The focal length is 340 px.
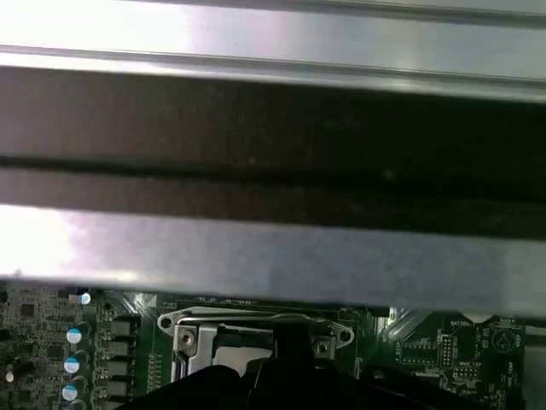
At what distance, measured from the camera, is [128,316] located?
176mm

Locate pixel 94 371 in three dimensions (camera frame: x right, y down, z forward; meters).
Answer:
(-0.093, 0.086, 0.176)

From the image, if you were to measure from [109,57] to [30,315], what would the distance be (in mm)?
153

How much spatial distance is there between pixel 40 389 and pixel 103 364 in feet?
0.119

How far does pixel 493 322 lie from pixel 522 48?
164mm

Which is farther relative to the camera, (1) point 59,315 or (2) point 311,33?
(2) point 311,33

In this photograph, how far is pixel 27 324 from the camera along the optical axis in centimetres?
17.7

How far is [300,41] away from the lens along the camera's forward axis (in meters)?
0.203

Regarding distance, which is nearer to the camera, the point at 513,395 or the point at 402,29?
the point at 513,395

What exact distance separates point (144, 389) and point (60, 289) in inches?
2.71

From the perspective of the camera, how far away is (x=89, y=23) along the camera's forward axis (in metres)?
0.203

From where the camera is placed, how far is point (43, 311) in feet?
0.582

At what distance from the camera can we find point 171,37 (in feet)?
0.665

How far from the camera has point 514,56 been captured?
204 mm

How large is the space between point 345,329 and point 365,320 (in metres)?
0.011

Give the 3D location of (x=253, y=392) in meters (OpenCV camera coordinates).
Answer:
(-0.005, 0.050, 0.092)

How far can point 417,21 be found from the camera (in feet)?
0.665

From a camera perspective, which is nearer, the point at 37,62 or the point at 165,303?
the point at 165,303

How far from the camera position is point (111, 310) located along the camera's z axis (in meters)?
0.177

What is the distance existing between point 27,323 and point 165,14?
7.53 inches

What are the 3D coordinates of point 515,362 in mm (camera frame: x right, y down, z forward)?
(130, 82, 178)
